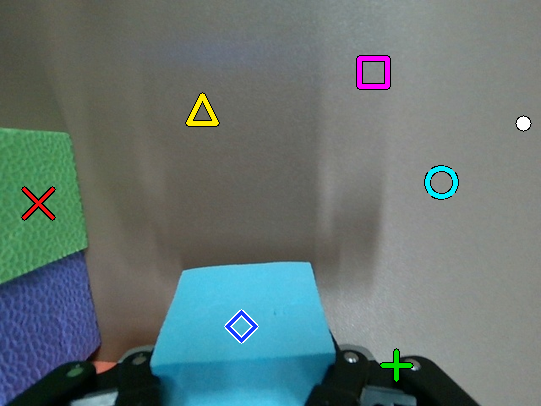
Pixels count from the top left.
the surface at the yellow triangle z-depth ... 16.2 cm
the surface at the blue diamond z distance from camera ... 11.6 cm
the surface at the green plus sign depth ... 10.6 cm
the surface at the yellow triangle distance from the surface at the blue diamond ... 10.4 cm
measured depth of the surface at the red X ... 14.7 cm
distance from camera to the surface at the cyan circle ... 15.7 cm
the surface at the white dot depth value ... 14.9 cm
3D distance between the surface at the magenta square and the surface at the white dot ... 7.2 cm
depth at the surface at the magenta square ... 15.2 cm
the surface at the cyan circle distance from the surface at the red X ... 18.8 cm
